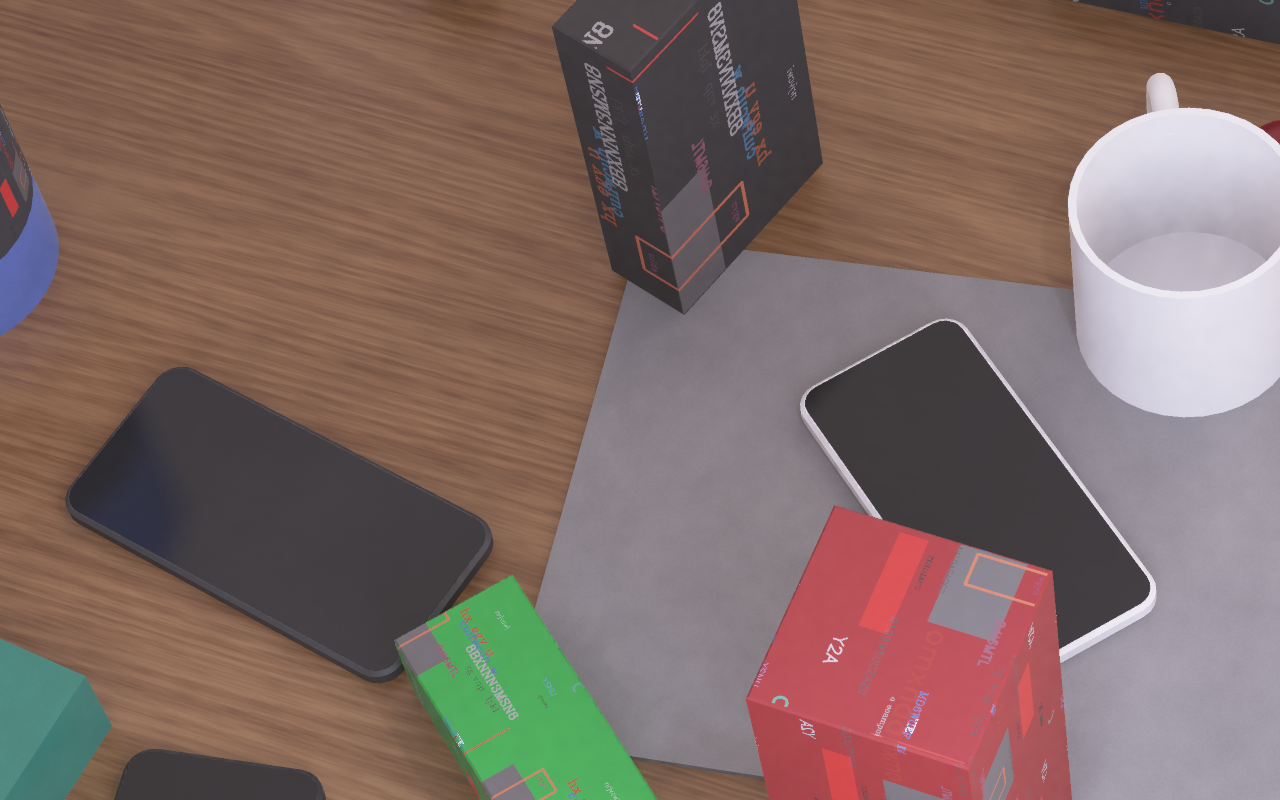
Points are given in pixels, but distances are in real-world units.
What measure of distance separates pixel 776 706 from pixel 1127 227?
37.2 centimetres

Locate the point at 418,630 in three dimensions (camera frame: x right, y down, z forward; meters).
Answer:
(-0.081, 0.084, 1.388)

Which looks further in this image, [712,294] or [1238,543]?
[712,294]

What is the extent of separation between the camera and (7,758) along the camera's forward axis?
4.540 feet

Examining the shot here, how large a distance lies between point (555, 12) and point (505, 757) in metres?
0.37

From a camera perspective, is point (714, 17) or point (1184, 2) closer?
point (714, 17)

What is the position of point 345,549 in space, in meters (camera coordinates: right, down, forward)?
(-0.112, 0.057, 1.449)

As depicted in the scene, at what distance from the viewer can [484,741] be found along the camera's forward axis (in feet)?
4.46

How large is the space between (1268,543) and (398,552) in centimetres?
32.6

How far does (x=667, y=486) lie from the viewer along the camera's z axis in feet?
4.76

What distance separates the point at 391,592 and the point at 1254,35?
0.41 meters

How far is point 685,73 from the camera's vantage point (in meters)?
1.39

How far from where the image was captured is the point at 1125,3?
1.54 meters

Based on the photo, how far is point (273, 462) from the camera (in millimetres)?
1475

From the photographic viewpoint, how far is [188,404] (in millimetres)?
1495

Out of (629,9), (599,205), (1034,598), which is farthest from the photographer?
(599,205)

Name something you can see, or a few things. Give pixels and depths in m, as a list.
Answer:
- box (688, 129): 1.417 m
- phone (279, 522): 1.460 m

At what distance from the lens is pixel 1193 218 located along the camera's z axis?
1469 mm
